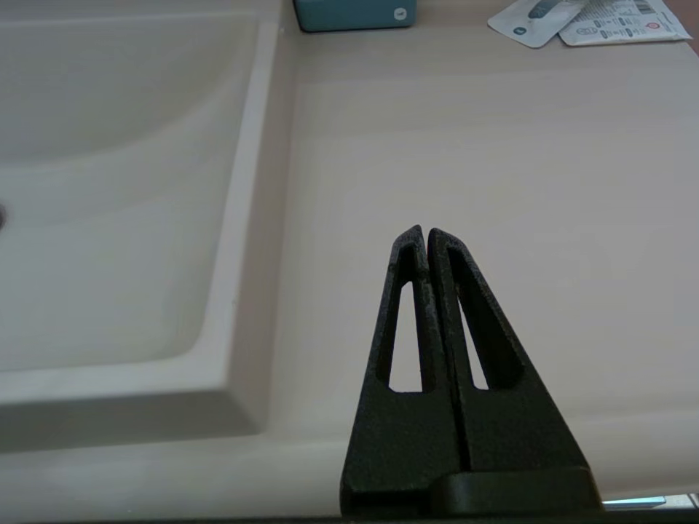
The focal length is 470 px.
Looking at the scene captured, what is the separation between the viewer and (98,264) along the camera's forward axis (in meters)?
0.381

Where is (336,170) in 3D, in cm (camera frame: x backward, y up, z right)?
(-35.8, 6.9, -0.9)

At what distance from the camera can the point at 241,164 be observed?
0.293 metres

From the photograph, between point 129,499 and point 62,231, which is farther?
point 62,231

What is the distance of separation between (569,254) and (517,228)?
38mm

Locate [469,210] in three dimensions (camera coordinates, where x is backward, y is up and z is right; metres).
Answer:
(-0.322, 0.036, 0.085)

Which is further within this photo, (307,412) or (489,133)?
(489,133)

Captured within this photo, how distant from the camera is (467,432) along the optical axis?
0.071 meters

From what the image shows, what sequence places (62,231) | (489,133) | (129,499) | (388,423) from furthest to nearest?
(62,231) → (489,133) → (129,499) → (388,423)

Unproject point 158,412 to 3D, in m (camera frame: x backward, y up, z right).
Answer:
(-0.226, -0.070, -0.088)

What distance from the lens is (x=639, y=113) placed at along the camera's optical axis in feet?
1.194

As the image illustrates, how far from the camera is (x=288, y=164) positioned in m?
0.366

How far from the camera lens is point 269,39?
0.373m

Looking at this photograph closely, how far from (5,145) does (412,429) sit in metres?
0.531

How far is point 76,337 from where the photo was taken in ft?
1.121

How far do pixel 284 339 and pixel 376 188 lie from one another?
0.132 m

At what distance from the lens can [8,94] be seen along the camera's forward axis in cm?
44.2

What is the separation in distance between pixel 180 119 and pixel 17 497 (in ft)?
1.042

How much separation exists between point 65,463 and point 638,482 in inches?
11.51

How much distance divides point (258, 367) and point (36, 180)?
351 millimetres

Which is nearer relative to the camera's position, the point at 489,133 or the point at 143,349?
the point at 143,349

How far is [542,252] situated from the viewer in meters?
0.296

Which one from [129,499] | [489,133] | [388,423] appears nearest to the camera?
[388,423]
